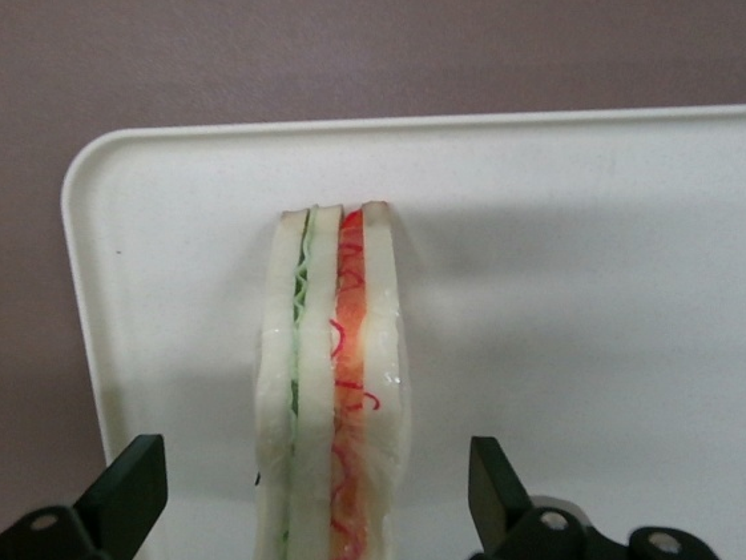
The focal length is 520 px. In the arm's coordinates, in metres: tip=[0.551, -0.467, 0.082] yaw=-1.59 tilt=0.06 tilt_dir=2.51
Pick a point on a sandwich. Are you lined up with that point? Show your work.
Sandwich: at (331, 393)
Where the gripper would land: (321, 443)
Gap right in the picture ≈ 0.003 m
Gap up in the picture ≈ 0.016 m
Picture right, in the arm's axes = (cos(yaw), sin(yaw)) = (cos(-1.59), sin(-1.59)) = (-0.019, -1.000)
Picture up, in the arm's axes = (-sin(yaw), cos(yaw)) = (1.000, -0.019)
Move = gap right × picture right + gap up × picture up = 0.003 × (-0.019, -1.000) + 0.016 × (1.000, -0.019) = (0.016, -0.003) m
Goal = tip + move = (0.551, -0.467) + (0.016, -0.003) = (0.567, -0.470) m
Distance to move = √(0.016² + (-0.003)²) = 0.016 m
Lined up (within 0.02 m)? 0.016 < 0.02, so yes
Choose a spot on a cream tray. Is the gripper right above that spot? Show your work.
Cream tray: at (596, 286)
Where the gripper would land: (321, 443)
Gap right in the picture ≈ 0.114 m
Gap up in the picture ≈ 0.034 m
Picture right, in the arm's axes = (cos(yaw), sin(yaw)) = (cos(-1.59), sin(-1.59)) = (-0.019, -1.000)
Picture up, in the arm's axes = (-sin(yaw), cos(yaw)) = (1.000, -0.019)
Move = gap right × picture right + gap up × picture up = 0.114 × (-0.019, -1.000) + 0.034 × (1.000, -0.019) = (0.032, -0.115) m
Goal = tip + move = (0.551, -0.467) + (0.032, -0.115) = (0.583, -0.582) m
Distance to move = √(0.032² + (-0.115)²) = 0.119 m
Lined up (within 0.02 m)? 0.119 ≥ 0.02, so no
